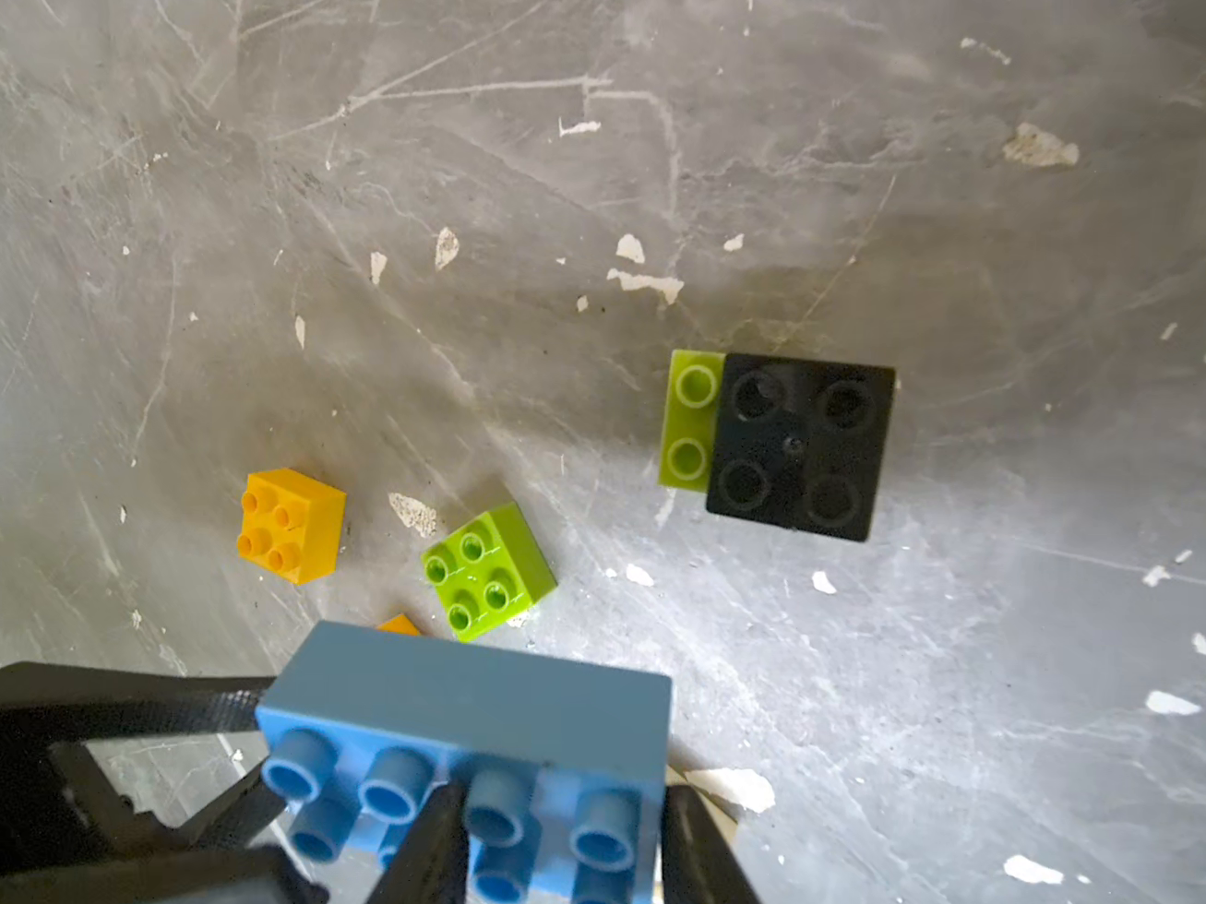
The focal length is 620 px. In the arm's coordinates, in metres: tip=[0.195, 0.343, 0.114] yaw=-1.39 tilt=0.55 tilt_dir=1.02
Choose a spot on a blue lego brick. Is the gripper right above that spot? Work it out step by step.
Blue lego brick: pixel (387, 716)
Where the gripper would land: (555, 818)
Error right in the image ≈ -0.024 m
Error up in the image ≈ 0.015 m
Image right, in the arm's axes = (cos(yaw), sin(yaw)) = (cos(-1.39), sin(-1.39)) = (0.180, -0.984)
Image up, in the arm's axes = (-sin(yaw), cos(yaw)) = (0.984, 0.180)
Move = error right × image right + error up × image up = -0.024 × (0.180, -0.984) + 0.015 × (0.984, 0.180) = (0.010, 0.026) m
New position = tip + move = (0.195, 0.343) + (0.010, 0.026) = (0.205, 0.369) m
Distance to move = √(0.010² + 0.026²) = 0.028 m
Lined up (within 0.02 m)? 0.028 ≥ 0.02, so no
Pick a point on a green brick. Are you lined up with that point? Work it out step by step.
Green brick: pixel (485, 569)
Where the gripper would land: (555, 818)
Error right in the image ≈ -0.063 m
Error up in the image ≈ 0.008 m
Image right, in the arm's axes = (cos(yaw), sin(yaw)) = (cos(-1.39), sin(-1.39)) = (0.180, -0.984)
Image up, in the arm's axes = (-sin(yaw), cos(yaw)) = (0.984, 0.180)
Move = error right × image right + error up × image up = -0.063 × (0.180, -0.984) + 0.008 × (0.984, 0.180) = (-0.003, 0.063) m
New position = tip + move = (0.195, 0.343) + (-0.003, 0.063) = (0.192, 0.406) m
Distance to move = √((-0.003)² + 0.063²) = 0.063 m
Lined up (within 0.02 m)? 0.063 ≥ 0.02, so no
